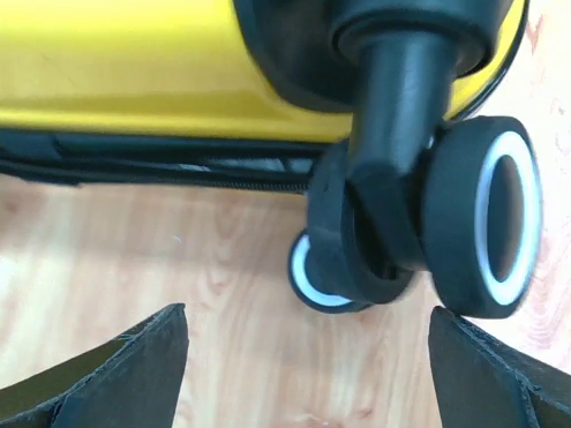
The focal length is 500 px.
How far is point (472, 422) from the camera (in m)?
0.113
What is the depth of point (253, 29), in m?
0.141
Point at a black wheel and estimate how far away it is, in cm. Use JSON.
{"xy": [481, 192], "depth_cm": 11.9}
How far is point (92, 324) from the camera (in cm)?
35.6
